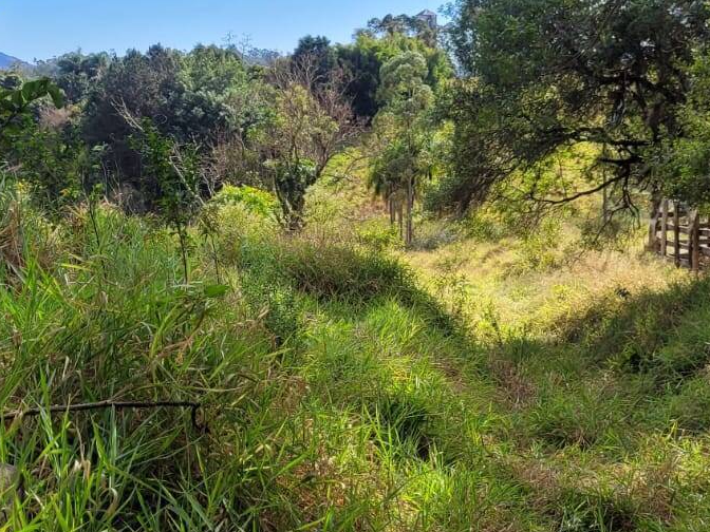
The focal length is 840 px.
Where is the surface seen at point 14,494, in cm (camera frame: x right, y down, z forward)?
(-71, 48, 173)

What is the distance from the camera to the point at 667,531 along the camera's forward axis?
3106mm

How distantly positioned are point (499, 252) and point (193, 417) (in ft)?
47.8

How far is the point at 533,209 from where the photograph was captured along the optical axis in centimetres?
1245

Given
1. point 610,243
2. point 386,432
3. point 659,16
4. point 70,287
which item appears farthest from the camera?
point 610,243

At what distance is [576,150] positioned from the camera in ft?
40.2

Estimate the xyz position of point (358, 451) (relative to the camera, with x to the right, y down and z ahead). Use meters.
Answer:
(0.02, 0.70, 3.08)

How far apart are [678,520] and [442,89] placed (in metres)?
10.9

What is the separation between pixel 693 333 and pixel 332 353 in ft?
11.2

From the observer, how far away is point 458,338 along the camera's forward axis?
793cm

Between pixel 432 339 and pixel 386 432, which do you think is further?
pixel 432 339

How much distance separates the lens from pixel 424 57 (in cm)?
4010

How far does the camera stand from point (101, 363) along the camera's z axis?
228cm

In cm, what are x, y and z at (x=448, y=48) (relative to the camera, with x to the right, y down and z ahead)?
(177, -406, 1611)

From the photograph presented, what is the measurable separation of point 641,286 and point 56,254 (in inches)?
396

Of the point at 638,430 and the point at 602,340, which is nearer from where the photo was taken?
the point at 638,430

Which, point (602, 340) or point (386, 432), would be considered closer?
point (386, 432)

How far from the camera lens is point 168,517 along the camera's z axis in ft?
6.82

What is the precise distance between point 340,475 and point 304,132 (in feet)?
80.1

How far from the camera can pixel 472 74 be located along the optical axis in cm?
1272

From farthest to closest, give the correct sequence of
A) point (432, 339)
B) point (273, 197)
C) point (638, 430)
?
point (273, 197) > point (432, 339) > point (638, 430)

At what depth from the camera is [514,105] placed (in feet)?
38.5

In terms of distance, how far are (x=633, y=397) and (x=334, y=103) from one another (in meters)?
26.2
